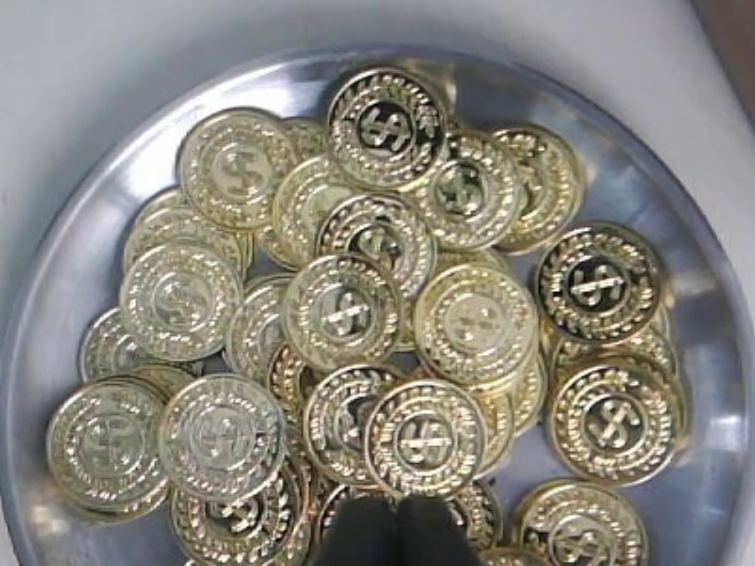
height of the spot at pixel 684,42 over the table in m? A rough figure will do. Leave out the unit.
0.00

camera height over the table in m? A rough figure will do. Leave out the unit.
0.26

